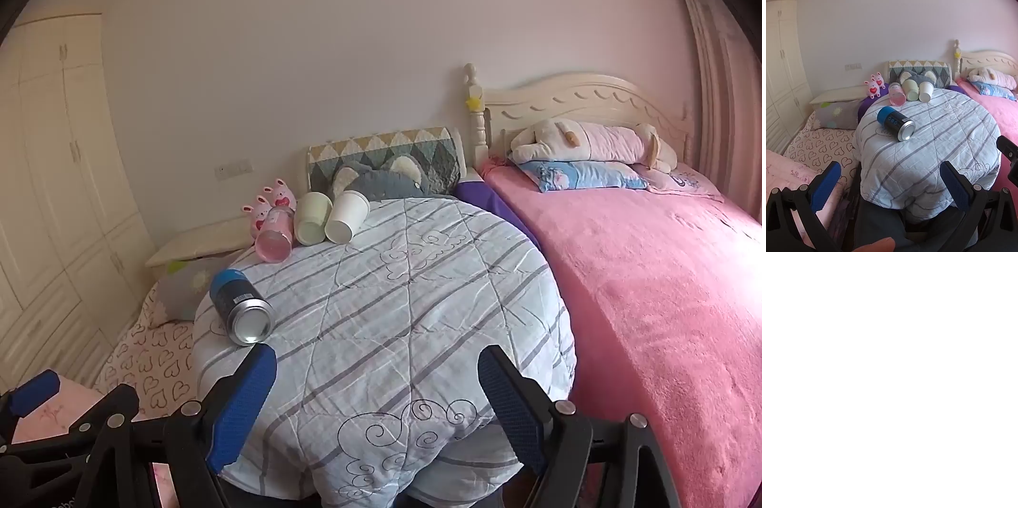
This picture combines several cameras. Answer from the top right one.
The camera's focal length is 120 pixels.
From the heart-print bed at (822, 143), how far is the striped quilt at (940, 139)? (Unit: m)
My estimate is 1.035 m.
Give the depth of the blue-and-black metal cup at (896, 124) relative to the camera. (Unit: m)
Close to 0.318 m.
In this picture, how far from the camera is the white paper cup at (926, 91)? (Unit: m)
0.493 m.
What depth would a depth sensor at the camera report for the striped quilt at (940, 139)? (Unit: m)
The striped quilt at (940, 139) sits about 0.326 m away.
what depth is the heart-print bed at (822, 143) at
(Unit: m)
About 0.980 m.
Give me the depth of the point at (961, 155). (Unit: m)
About 0.269 m from the camera.
Identify whichever of the pale green cup at (910, 89) and the point at (798, 79) lies farther from the camera.
It's the point at (798, 79).
nearer the camera? the point at (806, 129) or the point at (856, 73)
Should be the point at (806, 129).
